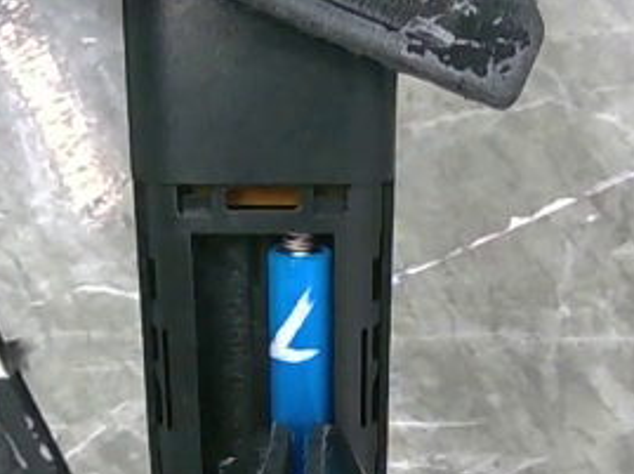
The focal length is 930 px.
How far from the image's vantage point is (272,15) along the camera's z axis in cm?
12.9

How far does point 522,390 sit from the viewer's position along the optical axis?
30.7cm

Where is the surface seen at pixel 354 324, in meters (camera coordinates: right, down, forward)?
(0.006, 0.014, 0.152)

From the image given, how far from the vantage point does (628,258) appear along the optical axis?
30.5 cm

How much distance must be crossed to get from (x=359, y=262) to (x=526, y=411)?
0.178 metres

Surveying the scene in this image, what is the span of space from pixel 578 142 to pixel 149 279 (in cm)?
19.2

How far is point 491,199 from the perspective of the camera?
0.304 meters

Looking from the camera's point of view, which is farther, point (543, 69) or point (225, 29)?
point (543, 69)

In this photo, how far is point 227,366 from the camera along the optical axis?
0.509ft

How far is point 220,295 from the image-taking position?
15.3cm

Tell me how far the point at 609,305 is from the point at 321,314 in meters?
0.182

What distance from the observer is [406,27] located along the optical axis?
0.426 ft

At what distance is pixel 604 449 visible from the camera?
0.308 meters

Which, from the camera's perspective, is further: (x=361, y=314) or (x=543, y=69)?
(x=543, y=69)

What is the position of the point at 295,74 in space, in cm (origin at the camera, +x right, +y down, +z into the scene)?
(-0.3, -2.4, 14.2)

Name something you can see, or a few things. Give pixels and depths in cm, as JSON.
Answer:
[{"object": "blue cylinder battery", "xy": [300, 338], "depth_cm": 15.1}, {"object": "slim black plastic remote", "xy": [258, 102], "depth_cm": 14.2}]

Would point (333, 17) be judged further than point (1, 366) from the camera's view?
No

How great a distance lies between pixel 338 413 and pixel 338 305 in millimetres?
19
